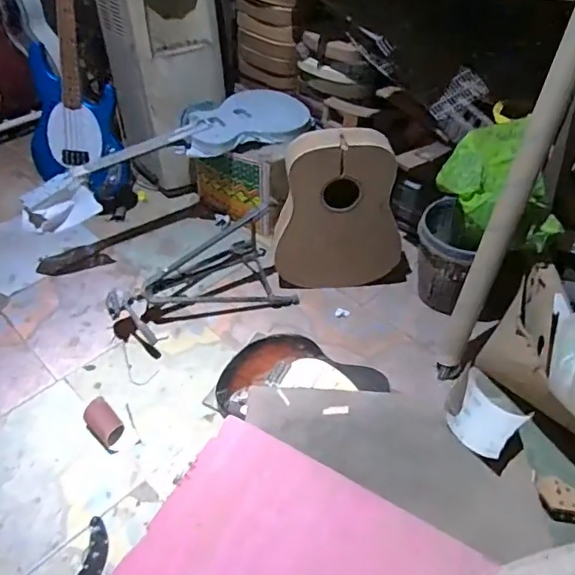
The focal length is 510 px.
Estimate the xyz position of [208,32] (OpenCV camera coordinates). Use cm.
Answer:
(-26.2, -85.0, 169.0)

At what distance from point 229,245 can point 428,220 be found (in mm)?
641

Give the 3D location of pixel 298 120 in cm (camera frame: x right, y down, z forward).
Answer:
(3.7, -56.0, 170.4)

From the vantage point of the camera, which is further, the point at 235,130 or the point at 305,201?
the point at 235,130

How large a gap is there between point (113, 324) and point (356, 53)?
1129 mm

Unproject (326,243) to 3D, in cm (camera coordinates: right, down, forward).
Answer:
(11.5, -13.0, 150.0)

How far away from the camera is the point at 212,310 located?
61.65 inches

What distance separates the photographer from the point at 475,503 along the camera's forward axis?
2.473ft

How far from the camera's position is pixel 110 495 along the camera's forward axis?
45.96 inches

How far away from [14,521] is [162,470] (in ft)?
1.082

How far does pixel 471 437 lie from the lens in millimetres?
804

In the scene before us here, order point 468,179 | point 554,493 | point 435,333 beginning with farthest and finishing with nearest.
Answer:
point 435,333
point 468,179
point 554,493

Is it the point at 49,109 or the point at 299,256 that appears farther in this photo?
the point at 49,109

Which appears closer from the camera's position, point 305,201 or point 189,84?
point 305,201

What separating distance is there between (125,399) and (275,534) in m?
0.722

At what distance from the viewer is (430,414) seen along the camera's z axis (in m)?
0.827

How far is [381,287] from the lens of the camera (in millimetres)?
1610

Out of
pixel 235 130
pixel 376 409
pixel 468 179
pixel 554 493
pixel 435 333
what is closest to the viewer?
pixel 376 409

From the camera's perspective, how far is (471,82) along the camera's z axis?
1478 millimetres

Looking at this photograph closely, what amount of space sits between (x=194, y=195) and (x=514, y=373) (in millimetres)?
1290

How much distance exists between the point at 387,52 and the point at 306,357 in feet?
3.180

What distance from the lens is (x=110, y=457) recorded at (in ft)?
4.030

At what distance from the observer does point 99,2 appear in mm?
1595
